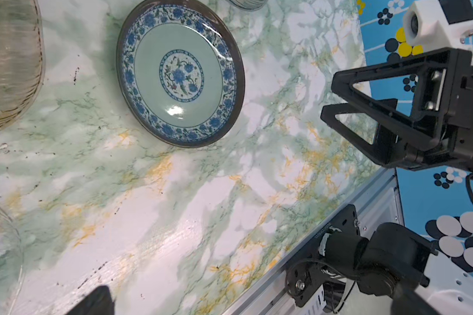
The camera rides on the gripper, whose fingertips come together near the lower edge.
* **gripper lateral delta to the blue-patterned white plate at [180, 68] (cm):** 7 to the left
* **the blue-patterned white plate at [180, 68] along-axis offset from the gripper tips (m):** 0.25
